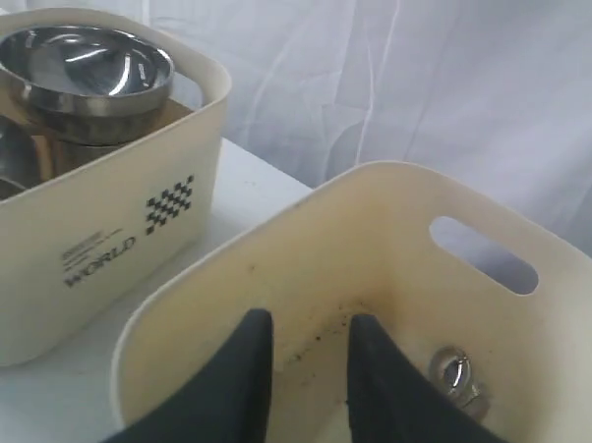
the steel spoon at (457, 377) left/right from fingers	0.111 metres right
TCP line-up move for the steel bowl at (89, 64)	0.167 metres left, then 0.050 metres up
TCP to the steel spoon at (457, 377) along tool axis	0.196 metres
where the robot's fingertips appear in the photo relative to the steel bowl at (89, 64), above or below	below
